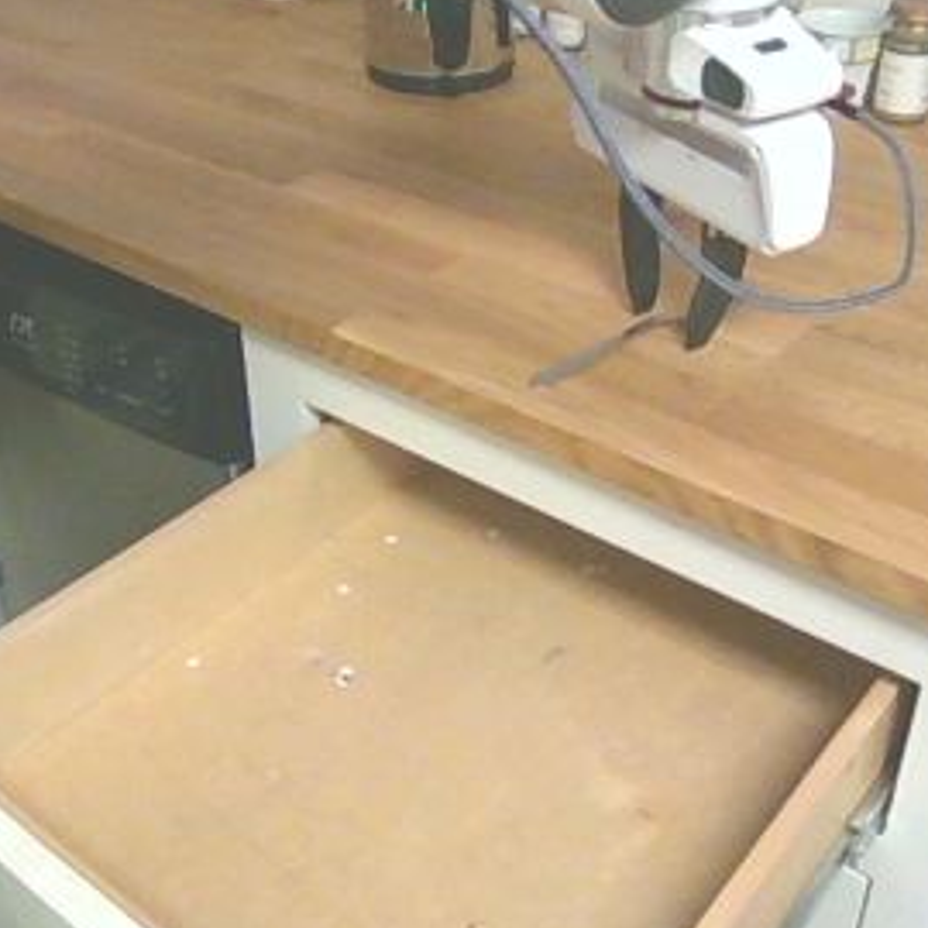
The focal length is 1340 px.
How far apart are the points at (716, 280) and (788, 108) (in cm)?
12.9
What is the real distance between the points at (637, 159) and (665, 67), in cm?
9.3
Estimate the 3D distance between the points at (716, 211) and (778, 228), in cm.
5.2
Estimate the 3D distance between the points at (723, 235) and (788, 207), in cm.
6.6
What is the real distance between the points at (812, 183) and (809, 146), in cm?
2.1
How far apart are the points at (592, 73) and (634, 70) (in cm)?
8.3
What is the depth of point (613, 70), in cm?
81.6
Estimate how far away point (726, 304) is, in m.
0.807
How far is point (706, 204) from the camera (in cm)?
77.6
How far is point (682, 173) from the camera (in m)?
0.787
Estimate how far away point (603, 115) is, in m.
0.840
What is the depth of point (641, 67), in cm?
75.0
